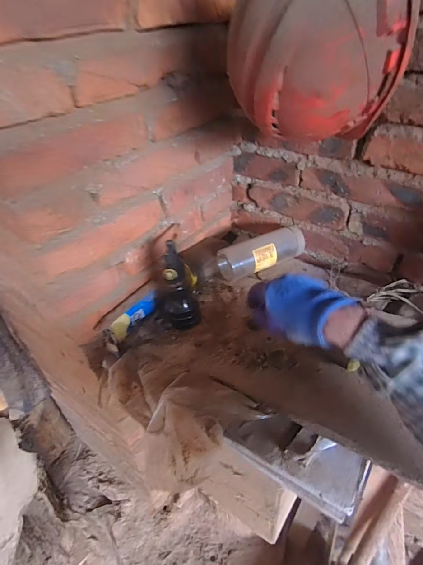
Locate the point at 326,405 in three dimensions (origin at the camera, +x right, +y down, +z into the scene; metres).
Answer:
(0.168, 0.182, 0.461)

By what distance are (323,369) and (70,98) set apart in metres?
0.52

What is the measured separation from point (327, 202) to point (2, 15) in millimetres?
596

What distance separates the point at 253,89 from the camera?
42.6 cm

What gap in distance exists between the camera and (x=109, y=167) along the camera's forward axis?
0.52m

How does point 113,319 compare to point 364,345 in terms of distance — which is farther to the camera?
point 113,319

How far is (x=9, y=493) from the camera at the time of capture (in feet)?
2.77

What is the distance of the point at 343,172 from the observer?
0.68 meters

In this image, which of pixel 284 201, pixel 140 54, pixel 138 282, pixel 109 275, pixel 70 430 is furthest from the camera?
pixel 70 430

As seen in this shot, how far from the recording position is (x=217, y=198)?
79.5 centimetres

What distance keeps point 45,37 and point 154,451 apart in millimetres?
524

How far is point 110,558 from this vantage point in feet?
3.69

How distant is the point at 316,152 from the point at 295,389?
47.3cm

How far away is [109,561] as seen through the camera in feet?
3.67

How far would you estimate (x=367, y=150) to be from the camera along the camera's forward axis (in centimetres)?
63.0

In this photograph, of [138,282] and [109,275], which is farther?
[138,282]

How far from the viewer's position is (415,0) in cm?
34.7

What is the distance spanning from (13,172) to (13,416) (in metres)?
0.88

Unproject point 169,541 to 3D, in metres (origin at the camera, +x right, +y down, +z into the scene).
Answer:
(-0.164, 1.026, 1.168)

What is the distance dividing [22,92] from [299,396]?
1.736 feet

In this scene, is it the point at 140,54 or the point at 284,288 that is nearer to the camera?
the point at 284,288

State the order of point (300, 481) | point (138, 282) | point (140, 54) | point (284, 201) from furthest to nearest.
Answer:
point (284, 201) → point (138, 282) → point (140, 54) → point (300, 481)

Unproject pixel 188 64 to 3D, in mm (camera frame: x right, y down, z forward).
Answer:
(-39, -361, 593)
